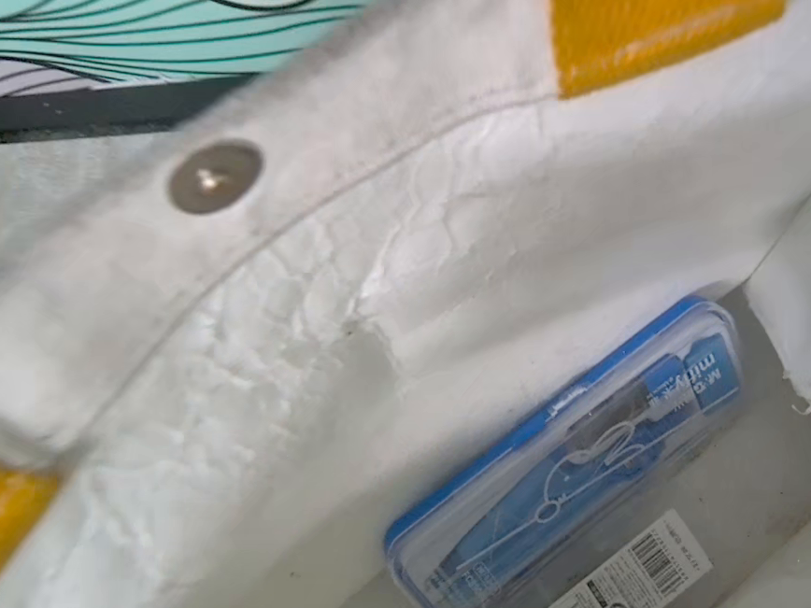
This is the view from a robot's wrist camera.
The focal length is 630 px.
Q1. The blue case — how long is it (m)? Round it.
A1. 0.15 m

